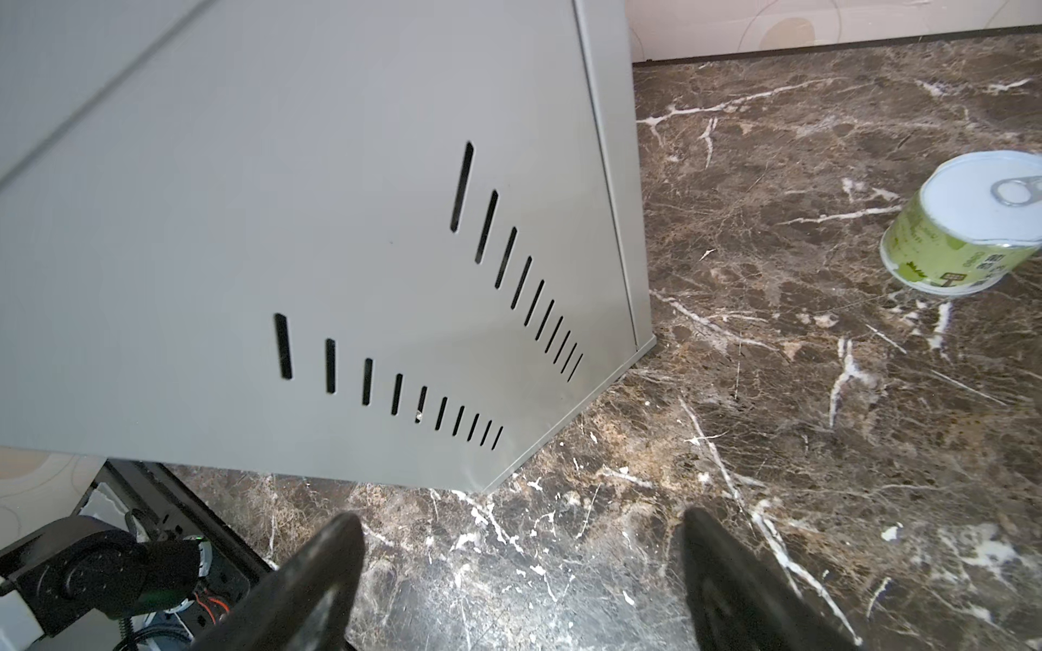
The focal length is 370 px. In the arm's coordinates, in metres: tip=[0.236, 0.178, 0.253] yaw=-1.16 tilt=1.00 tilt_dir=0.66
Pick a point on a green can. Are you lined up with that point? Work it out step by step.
Green can: pixel (928, 245)
Where the gripper would land if it went straight down: (624, 525)
Error right in the image ≈ 0.243 m
Error up in the image ≈ 0.167 m
Image right, in the arm's axes = (cos(yaw), sin(yaw)) = (cos(-1.16), sin(-1.16)) = (0.399, -0.917)
Image up, in the arm's axes = (-sin(yaw), cos(yaw)) = (0.917, 0.399)
Move = error right × image right + error up × image up = 0.243 × (0.399, -0.917) + 0.167 × (0.917, 0.399) = (0.250, -0.156) m
Goal = tip + move = (0.236, 0.178) + (0.250, -0.156) = (0.486, 0.022) m
Length of the move = √(0.250² + (-0.156)²) = 0.295 m
Lined up (within 0.02 m)? 0.295 ≥ 0.02, so no
